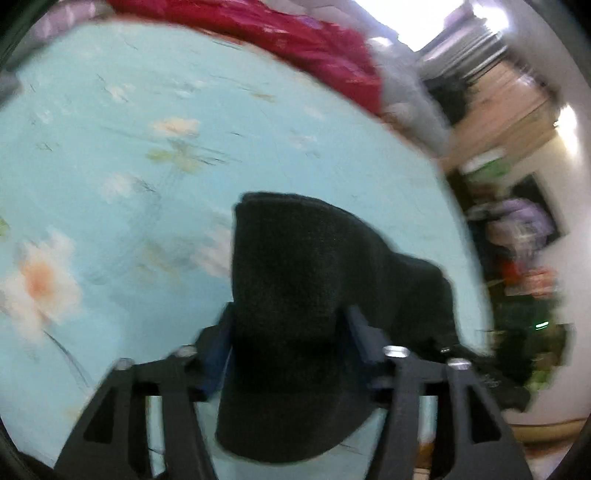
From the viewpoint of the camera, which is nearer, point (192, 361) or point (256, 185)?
point (192, 361)

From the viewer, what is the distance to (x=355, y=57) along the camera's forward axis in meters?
0.712

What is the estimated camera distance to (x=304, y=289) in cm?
10.8

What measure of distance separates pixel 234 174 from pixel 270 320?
0.226m

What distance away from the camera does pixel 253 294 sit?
0.354ft

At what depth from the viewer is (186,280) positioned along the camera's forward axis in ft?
0.641

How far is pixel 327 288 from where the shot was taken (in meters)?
0.110

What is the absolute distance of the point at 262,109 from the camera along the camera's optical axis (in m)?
0.374

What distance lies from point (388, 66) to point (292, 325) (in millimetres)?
1136

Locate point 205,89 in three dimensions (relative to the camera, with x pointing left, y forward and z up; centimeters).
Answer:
(15.2, 31.9, 28.5)

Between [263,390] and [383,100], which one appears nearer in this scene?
[263,390]

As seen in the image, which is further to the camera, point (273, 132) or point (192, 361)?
point (273, 132)

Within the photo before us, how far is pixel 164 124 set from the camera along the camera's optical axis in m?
0.249

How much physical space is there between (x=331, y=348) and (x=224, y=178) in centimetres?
23.5

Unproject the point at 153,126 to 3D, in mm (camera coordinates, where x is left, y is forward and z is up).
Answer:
(187, 238, 165)

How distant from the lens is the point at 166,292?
18.0cm

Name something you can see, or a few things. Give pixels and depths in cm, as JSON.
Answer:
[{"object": "black pants", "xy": [295, 280], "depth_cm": 10.9}, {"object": "light blue floral bedsheet", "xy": [129, 167], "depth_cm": 20.3}]

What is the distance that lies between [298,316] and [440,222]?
0.737 m
